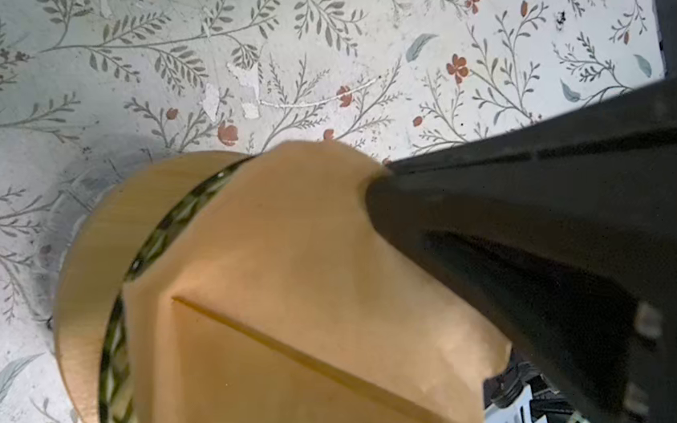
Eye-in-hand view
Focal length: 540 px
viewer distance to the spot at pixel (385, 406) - 135mm
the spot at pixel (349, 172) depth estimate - 130mm
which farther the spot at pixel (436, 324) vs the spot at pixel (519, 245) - the spot at pixel (436, 324)
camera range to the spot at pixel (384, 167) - 136mm
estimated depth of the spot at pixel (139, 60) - 256mm
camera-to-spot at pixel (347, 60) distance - 331mm
